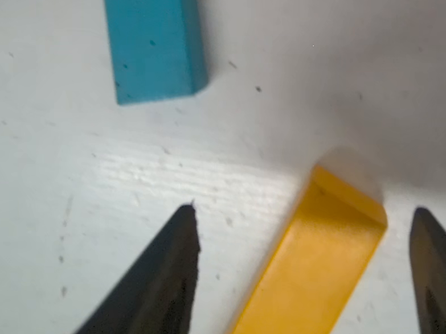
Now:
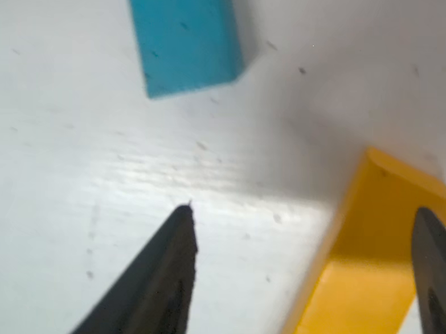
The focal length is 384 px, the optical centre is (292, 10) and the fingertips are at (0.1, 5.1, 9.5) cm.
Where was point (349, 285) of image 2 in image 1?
[284, 290]
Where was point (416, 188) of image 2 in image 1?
[349, 207]
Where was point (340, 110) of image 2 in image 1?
[290, 127]
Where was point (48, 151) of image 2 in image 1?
[32, 145]
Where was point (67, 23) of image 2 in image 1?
[54, 33]
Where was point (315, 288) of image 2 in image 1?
[255, 289]
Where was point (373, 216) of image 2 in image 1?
[311, 228]
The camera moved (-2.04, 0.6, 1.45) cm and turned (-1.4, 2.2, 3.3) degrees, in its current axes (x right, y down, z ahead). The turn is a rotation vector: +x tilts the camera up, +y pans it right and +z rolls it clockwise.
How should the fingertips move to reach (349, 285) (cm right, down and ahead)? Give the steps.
In image 1: (284, 290)
Lens distortion: small
With the camera's turn undone = (284, 290) rotated by (1.4, -2.2, -3.3) degrees = (285, 276)
Shift in x = 285 - 349 = -64 px
Pixels from centre = 285 - 292 = -7 px
Depth = (focal length * move right - pixels from centre * move ahead) / shift = (384 * (-2.04) - (-7) * 1.45) / (-64) = (-783.36 - (-10.15)) / (-64) = -773.21 / (-64) = 12.1 cm
Right of the camera ~ 1.8 cm
Down from the camera ~ 8.1 cm
From the fingertips = (right, down, depth) - fingertips = (1.8, 8.1, 12.1) - (0.1, 5.1, 9.5) = (1.7, 3.0, 2.6) cm
Between the fingers? no
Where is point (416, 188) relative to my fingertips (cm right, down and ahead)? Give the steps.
In image 1: (349, 207)
Lens distortion: small
With the camera's turn undone = (349, 207) rotated by (1.4, -2.2, -3.3) degrees = (344, 191)
Shift in x = 344 - 416 = -72 px
Pixels from centre = 344 - 292 = 52 px
Depth = (focal length * move right - pixels from centre * move ahead) / shift = (384 * (-2.04) - 52 * 1.45) / (-72) = (-783.36 - 75.4) / (-72) = -858.76 / (-72) = 11.9 cm
Right of the camera ~ 3.8 cm
Down from the camera ~ 5.1 cm
From the fingertips = (right, down, depth) - fingertips = (3.8, 5.1, 11.9) - (0.1, 5.1, 9.5) = (3.7, 0.0, 2.4) cm
Between the fingers? no
